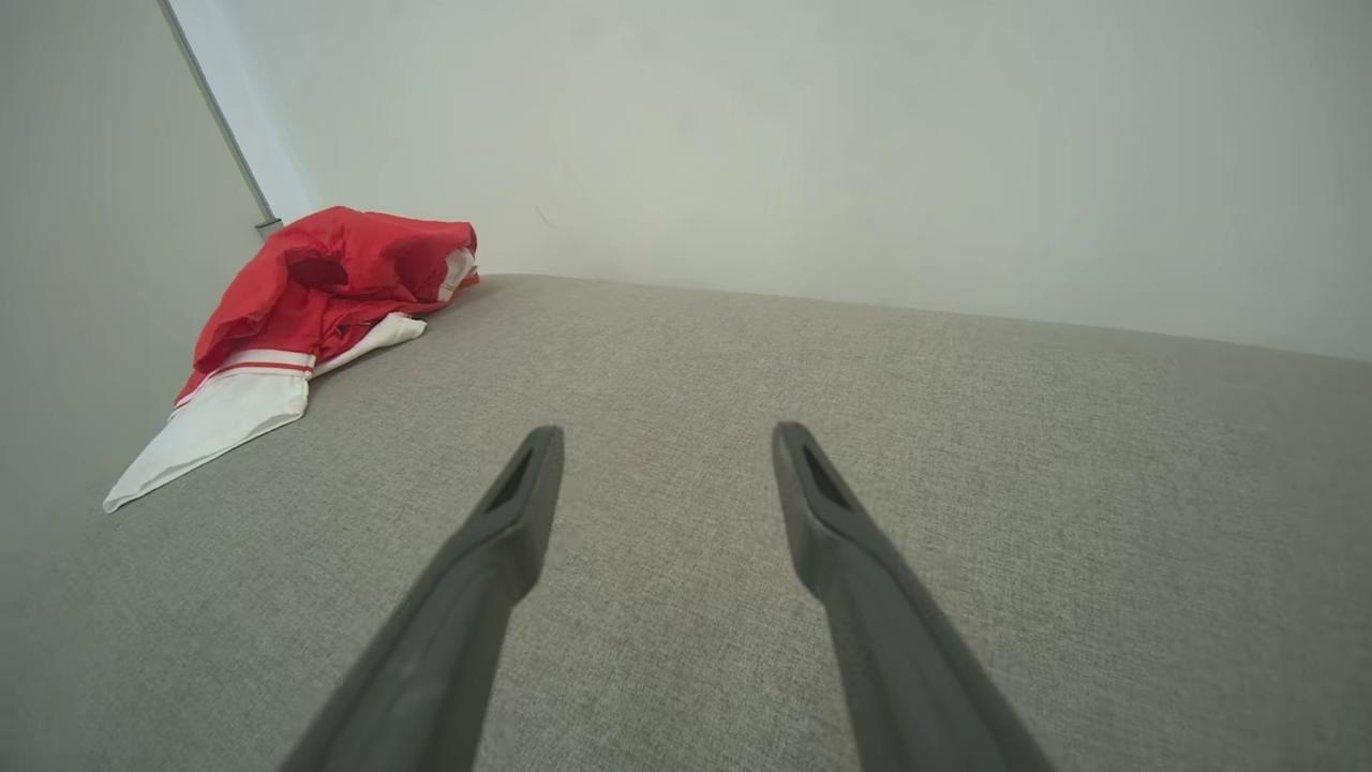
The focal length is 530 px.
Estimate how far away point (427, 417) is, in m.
0.311
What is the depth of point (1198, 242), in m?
0.381
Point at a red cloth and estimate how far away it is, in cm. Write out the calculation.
Position in the image: (349, 266)
Endpoints: (285, 227), (342, 352)
Size in the image = sqrt((342 - 285)**2 + (352 - 227)**2) = 137 px
True size ~ 10.6 cm
Depth = focal length * true size / size in the image = 530 * 10.6 / 137 = 41.0 cm
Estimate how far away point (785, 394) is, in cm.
27.8
